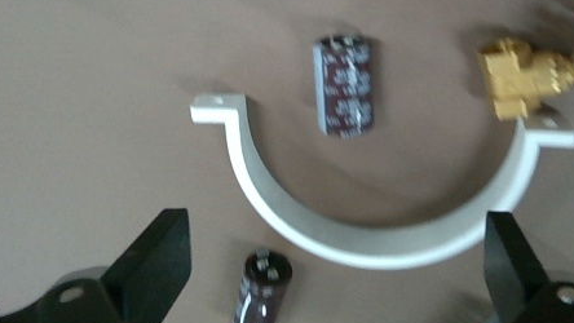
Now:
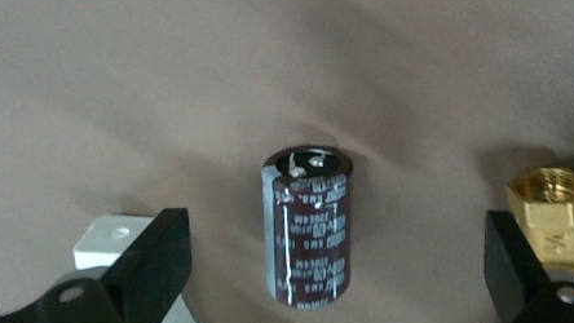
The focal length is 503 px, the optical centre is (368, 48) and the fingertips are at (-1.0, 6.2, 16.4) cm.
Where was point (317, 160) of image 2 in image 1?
[348, 40]
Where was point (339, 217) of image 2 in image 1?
[366, 75]
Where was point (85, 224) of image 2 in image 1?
[189, 100]
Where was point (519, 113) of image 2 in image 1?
[483, 3]
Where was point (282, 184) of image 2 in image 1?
[327, 52]
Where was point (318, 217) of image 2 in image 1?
[352, 73]
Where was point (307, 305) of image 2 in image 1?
[346, 133]
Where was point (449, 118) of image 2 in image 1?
[436, 10]
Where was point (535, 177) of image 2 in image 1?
[495, 45]
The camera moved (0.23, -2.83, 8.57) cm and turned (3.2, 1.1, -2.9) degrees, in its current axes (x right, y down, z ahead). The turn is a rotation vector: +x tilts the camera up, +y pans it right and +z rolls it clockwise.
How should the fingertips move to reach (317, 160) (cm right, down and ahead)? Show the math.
Same point in image 1: (348, 40)
Lens distortion: small
Corrected for the turn = (348, 40) rotated by (-3.2, -1.1, 2.9) degrees = (338, 67)
Shift in y = 67 - 160 = -93 px
Pixels from centre = 67 - 48 = 19 px
Depth = (focal length × move down - pixels from centre × move ahead) / shift = (503 × (-2.83) - 19 × 8.57) / (-93) = (-1423.49 - 162.83) / (-93) = -1586.32 / (-93) = 17.1 cm
Right of the camera = (x - centre x) × depth / focal length = (317 - 368) × 17.1 / 503 = -1.7 cm
Down from the camera = (y - centre y) × depth / focal length = (160 - 48) × 17.1 / 503 = 3.8 cm
Offset = (right, down, depth) - fingertips = (-1.7, 3.8, 17.1) - (-1.0, 6.2, 16.4) = (-0.7, -2.4, 0.7) cm
If I closed now, would that point be between the fingertips? no
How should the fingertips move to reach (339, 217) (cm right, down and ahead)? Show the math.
Same point in image 1: (366, 75)
Lens distortion: small
Corrected for the turn = (366, 75) rotated by (-3.2, -1.1, 2.9) degrees = (354, 103)
Shift in y = 103 - 217 = -114 px
Pixels from centre = 103 - 48 = 55 px
Depth = (focal length × move down - pixels from centre × move ahead) / shift = (503 × (-2.83) - 55 × 8.57) / (-114) = (-1423.49 - 471.35) / (-114) = -1894.84 / (-114) = 16.6 cm
Right of the camera = (x - centre x) × depth / focal length = (339 - 368) × 16.6 / 503 = -1.0 cm
Down from the camera = (y - centre y) × depth / focal length = (217 - 48) × 16.6 / 503 = 5.6 cm
Offset = (right, down, depth) - fingertips = (-1.0, 5.6, 16.6) - (-1.0, 6.2, 16.4) = (0.0, -0.6, 0.2) cm
If I closed now, would that point be between the fingertips? yes
